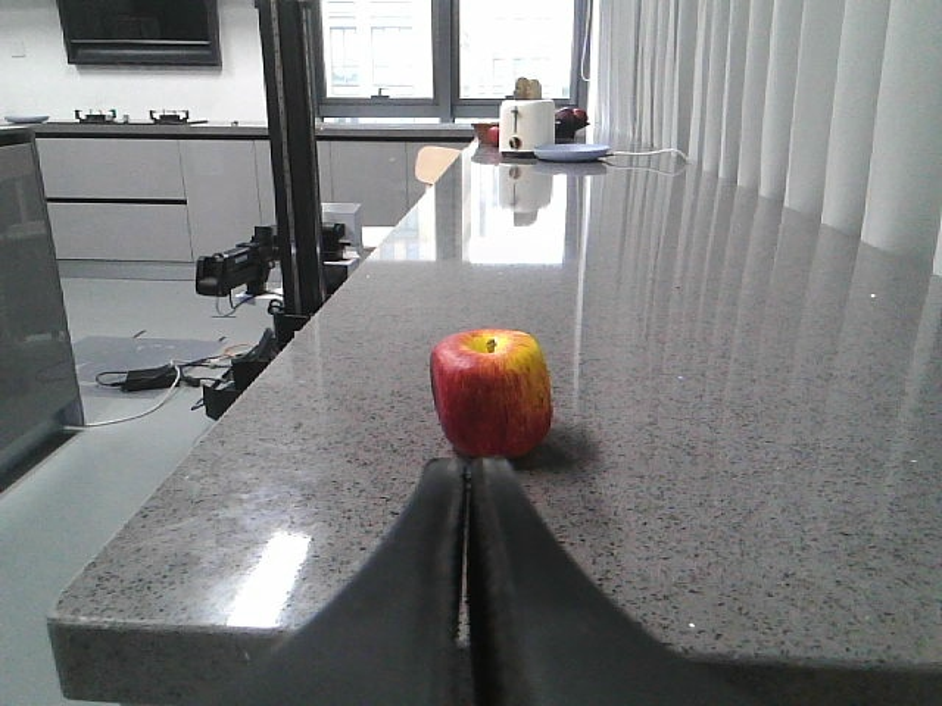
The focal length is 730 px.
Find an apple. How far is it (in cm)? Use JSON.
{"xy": [489, 371], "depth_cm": 37.9}
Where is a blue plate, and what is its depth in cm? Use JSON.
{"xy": [554, 153], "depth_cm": 213.6}
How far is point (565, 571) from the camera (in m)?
0.09
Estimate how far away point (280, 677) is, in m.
0.07
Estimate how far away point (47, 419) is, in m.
2.26
